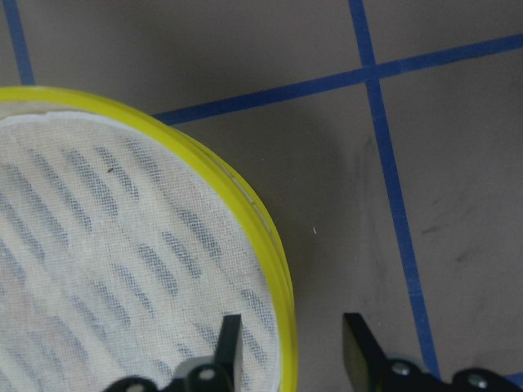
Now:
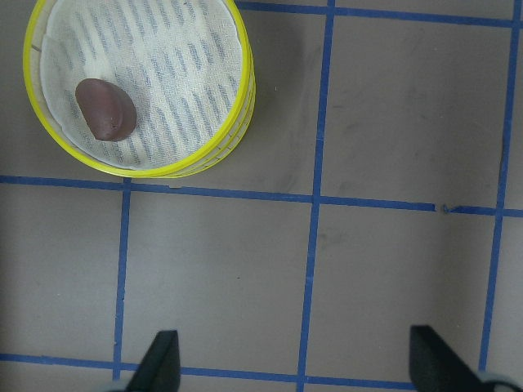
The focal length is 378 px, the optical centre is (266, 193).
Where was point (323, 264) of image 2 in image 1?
out of view
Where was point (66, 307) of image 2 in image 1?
out of view
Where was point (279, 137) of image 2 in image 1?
[344, 311]
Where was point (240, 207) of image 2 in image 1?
out of view
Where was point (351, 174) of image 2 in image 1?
[486, 336]
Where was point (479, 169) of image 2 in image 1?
out of view
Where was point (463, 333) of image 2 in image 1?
out of view
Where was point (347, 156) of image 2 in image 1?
[471, 308]
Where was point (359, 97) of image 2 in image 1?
[461, 204]
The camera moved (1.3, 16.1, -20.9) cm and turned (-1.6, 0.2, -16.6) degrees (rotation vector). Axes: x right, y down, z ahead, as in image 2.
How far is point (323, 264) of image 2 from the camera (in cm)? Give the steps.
In image 1: out of view, so can't triangulate
Depth ≈ 49.0 cm
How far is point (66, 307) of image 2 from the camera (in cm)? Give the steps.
In image 1: out of view, so can't triangulate
Depth ≈ 49.4 cm
